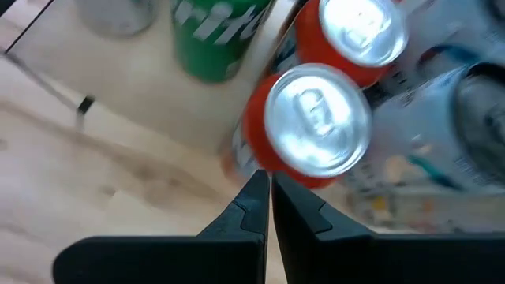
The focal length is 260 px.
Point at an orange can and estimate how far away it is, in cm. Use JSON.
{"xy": [349, 32], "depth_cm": 13.8}
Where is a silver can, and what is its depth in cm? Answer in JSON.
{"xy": [434, 158], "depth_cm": 10.7}
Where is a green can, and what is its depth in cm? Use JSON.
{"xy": [216, 24], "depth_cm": 15.3}
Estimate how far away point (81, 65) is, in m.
0.22
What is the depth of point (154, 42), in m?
0.24
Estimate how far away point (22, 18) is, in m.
0.21
